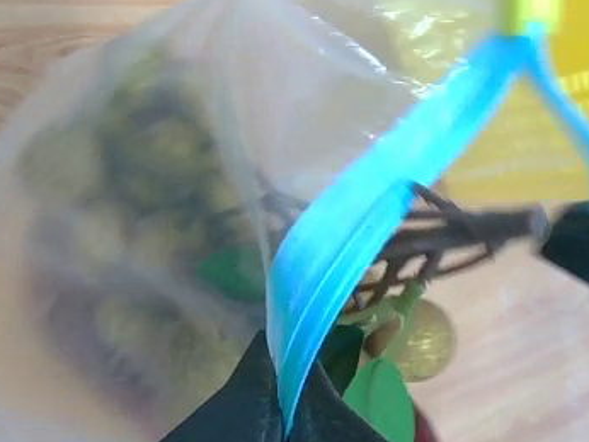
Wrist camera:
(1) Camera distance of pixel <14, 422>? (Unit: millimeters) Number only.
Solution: 314
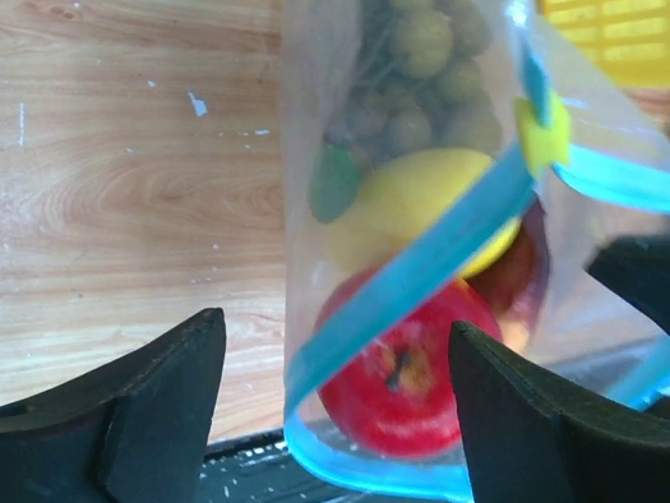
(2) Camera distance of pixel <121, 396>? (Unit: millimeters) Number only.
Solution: 83
